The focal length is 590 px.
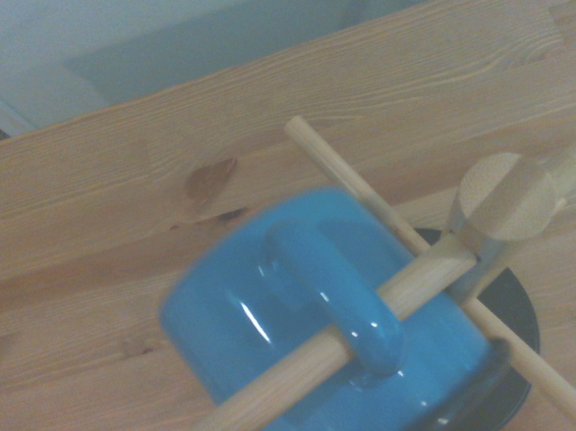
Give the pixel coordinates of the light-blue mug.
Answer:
(272, 305)

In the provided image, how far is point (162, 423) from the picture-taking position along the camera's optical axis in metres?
0.443

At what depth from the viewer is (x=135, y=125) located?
20.72 inches

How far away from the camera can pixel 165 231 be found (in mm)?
490

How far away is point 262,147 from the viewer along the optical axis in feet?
1.635

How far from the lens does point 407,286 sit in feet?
0.453

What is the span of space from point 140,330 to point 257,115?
20.2cm

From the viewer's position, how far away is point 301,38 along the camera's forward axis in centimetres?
99.4

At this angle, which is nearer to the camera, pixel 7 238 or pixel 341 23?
pixel 7 238

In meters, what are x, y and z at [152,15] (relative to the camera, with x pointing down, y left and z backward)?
(-0.291, 0.195, -0.871)

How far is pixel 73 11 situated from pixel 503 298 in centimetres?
69.6

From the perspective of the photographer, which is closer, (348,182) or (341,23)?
(348,182)

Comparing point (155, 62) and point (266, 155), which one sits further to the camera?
point (155, 62)

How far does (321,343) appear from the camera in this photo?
13.7 cm

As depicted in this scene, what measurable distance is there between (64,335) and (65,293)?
3.4cm

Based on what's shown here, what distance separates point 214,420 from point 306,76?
0.415 meters

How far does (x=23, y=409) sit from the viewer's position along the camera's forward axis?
0.464 meters

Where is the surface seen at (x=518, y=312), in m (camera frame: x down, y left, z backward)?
(0.067, -0.158, -0.410)
